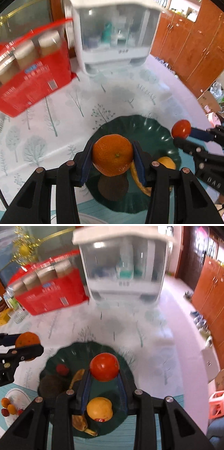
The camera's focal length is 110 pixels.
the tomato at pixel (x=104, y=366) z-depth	107 mm.
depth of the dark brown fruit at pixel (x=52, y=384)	181 mm.
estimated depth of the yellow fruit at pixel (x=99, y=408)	161 mm.
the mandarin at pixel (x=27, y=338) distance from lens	115 mm.
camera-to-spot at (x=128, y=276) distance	277 mm.
